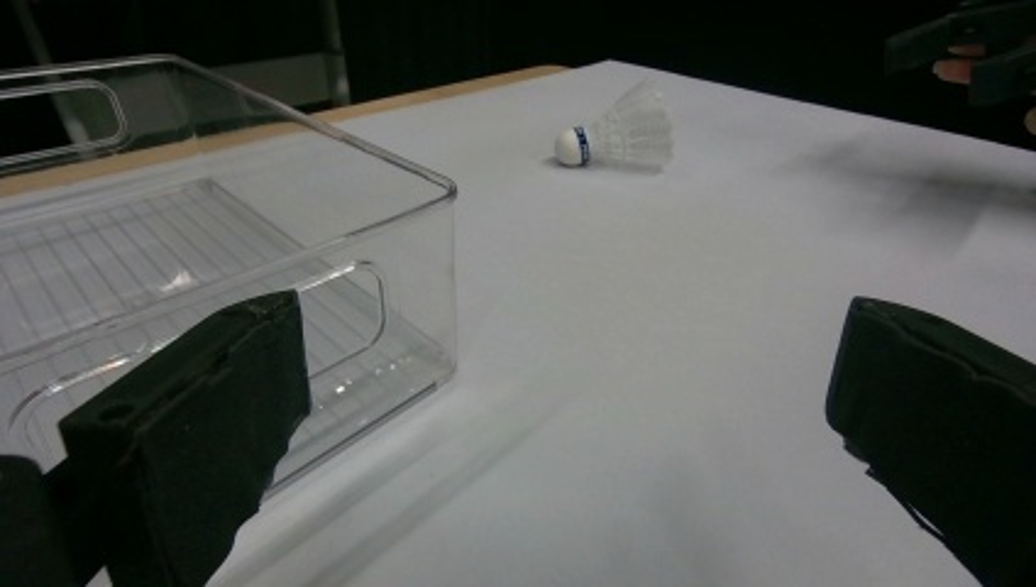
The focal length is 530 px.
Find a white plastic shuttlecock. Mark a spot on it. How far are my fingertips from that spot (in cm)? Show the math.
Where the fingertips would meet: at (563, 329), depth: about 11.4 cm
White plastic shuttlecock: at (626, 140), depth: about 38.8 cm
Ahead = object depth - fingertip depth = 38.8 - 11.4 = 27.4 cm
Right of the fingertips: about 7.0 cm
Down from the fingertips: about -12.0 cm
Straight-line distance = sqrt(ahead^2 + right^2 + down^2) = sqrt(27.4^2 + 7.0^2 + (-12.0)^2) = 30.7 cm
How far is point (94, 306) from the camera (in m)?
0.233
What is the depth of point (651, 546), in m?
0.154
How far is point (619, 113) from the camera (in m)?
0.389
